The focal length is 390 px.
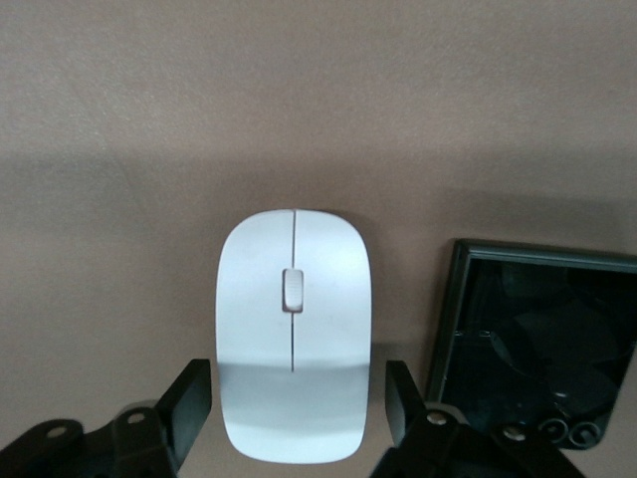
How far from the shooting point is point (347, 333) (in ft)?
0.431

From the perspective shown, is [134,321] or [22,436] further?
[134,321]

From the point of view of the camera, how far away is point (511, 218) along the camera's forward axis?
0.483 feet

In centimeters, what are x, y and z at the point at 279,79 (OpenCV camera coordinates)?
(-1.5, -5.8, 13.6)

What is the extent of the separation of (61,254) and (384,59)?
145 millimetres

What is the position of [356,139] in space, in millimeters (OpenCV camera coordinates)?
(13, -38, 141)

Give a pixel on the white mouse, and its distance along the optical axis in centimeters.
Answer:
[294, 334], 13.2 centimeters

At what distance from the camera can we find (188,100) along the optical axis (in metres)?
0.138

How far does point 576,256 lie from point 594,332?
0.032m

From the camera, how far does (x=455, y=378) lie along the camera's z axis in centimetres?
15.3

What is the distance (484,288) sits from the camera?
143 millimetres

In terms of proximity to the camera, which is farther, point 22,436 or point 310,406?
point 310,406

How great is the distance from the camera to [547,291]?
0.470 feet

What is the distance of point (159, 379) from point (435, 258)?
128mm

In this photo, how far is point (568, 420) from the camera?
0.158 metres

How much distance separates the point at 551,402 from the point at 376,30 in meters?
0.159

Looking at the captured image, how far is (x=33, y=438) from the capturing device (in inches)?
3.93
